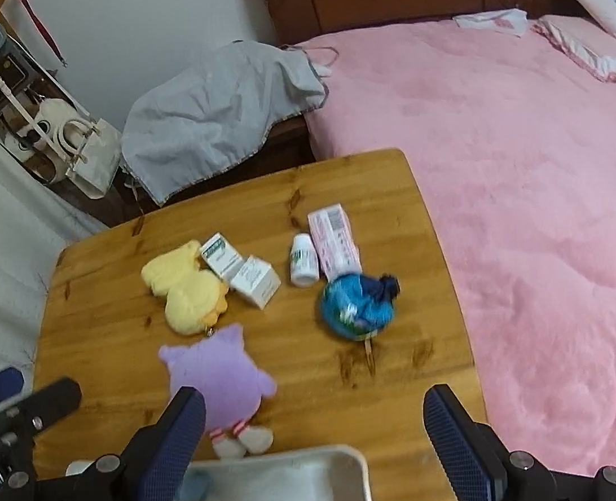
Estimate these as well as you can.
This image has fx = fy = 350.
**Question:** I want the one farther from the camera, the spot at pixel x=47, y=403 or the spot at pixel x=144, y=350.
**Answer:** The spot at pixel x=144, y=350 is further.

**Question:** What is the distance between the camera and the spot at pixel x=326, y=283?
**Answer:** It's about 15.4 inches away.

**Question:** Could you estimate how far the spot at pixel x=479, y=349 is from the camera?
**Answer:** It's roughly 16.6 inches from the lens.

**Question:** Depth to the spot at pixel x=414, y=192, please.
**Answer:** Looks like 17.1 inches.

